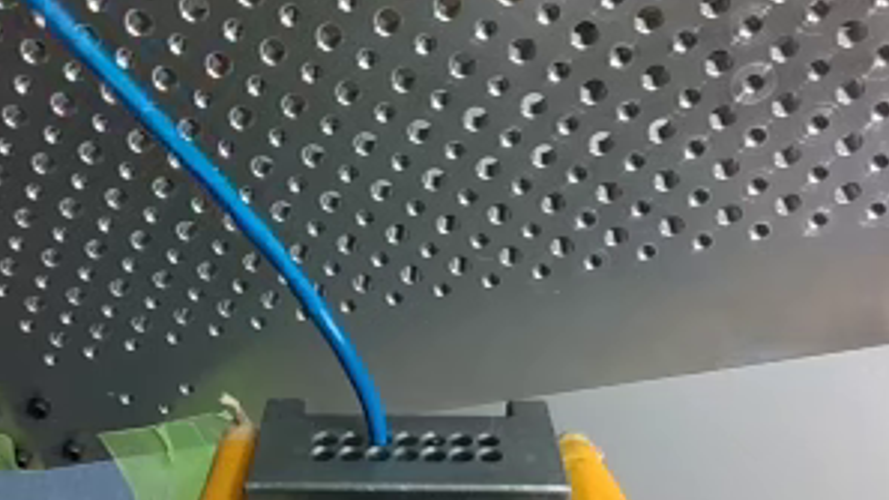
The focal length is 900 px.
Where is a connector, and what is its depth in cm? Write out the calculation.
Location: (402, 462)
Endpoints: (250, 475), (567, 479)
Span in pixels = √((567 − 250)² + (479 − 475)²) = 317 px
Real span ≈ 4.1 cm
Distance = focal length × real span ÷ span in pixels = 900 × 4.1 ÷ 317 = 11.6 cm
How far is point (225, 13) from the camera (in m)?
0.295
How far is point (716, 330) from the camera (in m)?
0.366
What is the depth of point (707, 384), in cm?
40.8
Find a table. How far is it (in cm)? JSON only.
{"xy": [657, 124], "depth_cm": 31.4}
